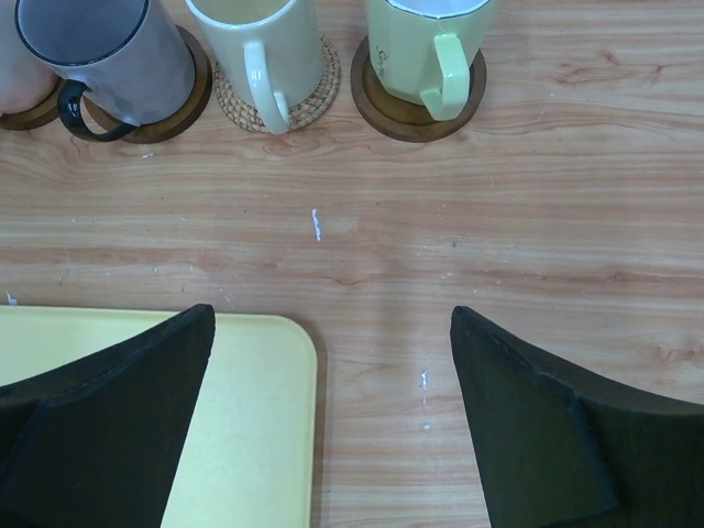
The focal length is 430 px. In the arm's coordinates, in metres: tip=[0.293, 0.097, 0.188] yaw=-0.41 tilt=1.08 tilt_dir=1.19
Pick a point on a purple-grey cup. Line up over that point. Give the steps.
Purple-grey cup: pixel (95, 45)
Where the gripper would land: (352, 337)
Error right in the image: about -0.170 m
Error up in the image: about 0.190 m
Image right, in the arm's axes = (cos(yaw), sin(yaw)) = (cos(-0.41), sin(-0.41)) = (0.917, -0.399)
Image up, in the arm's axes = (-sin(yaw), cos(yaw)) = (0.399, 0.917)
Move = error right * image right + error up * image up = -0.170 * (0.917, -0.399) + 0.190 * (0.399, 0.917) = (-0.080, 0.242) m
New position = tip + move = (0.293, 0.097) + (-0.080, 0.242) = (0.213, 0.339) m
Distance to move = sqrt((-0.080)^2 + 0.242^2) = 0.255 m
Lined up to begin with (within 0.02 m)? 0.255 >= 0.02, so no
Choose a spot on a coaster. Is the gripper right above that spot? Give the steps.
Coaster: pixel (385, 110)
Where the gripper would land: (352, 337)
Error right in the image: about 0.027 m
Error up in the image: about 0.176 m
Image right, in the arm's axes = (cos(yaw), sin(yaw)) = (cos(-0.41), sin(-0.41)) = (0.917, -0.399)
Image up, in the arm's axes = (-sin(yaw), cos(yaw)) = (0.399, 0.917)
Move = error right * image right + error up * image up = 0.027 * (0.917, -0.399) + 0.176 * (0.399, 0.917) = (0.095, 0.151) m
New position = tip + move = (0.293, 0.097) + (0.095, 0.151) = (0.388, 0.248) m
Distance to move = sqrt(0.095^2 + 0.151^2) = 0.178 m
Lined up (within 0.02 m)? 0.178 >= 0.02, so no
